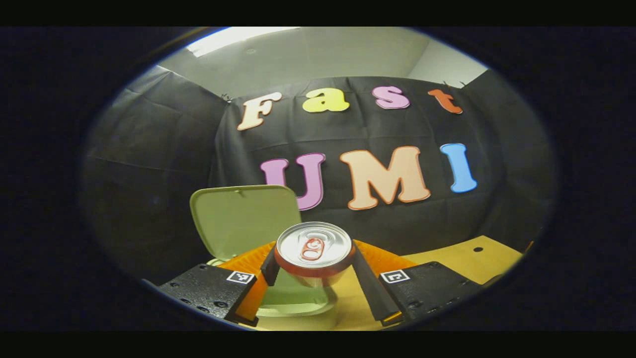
### So how far away from us is pixel 343,256 in this picture?
11.0 centimeters

### what is distance between pixel 416,268 and the red aluminium pop can located at 314,251
7.9 centimeters

### Estimate the distance from the camera to the red aluminium pop can located at 314,251.
11.5 centimeters

### Could you check which is nearer to the camera, pixel 416,268 or pixel 372,216?
Pixel 416,268

### Estimate how far from the lens pixel 377,228 is.
59.0 centimeters

### Looking at this photo, what's the depth of pixel 363,170?
59.6 centimeters

### Range to pixel 423,119?
52.8 centimeters

### What is the true 3D distance from pixel 377,228 to pixel 343,256?
55.4 centimeters

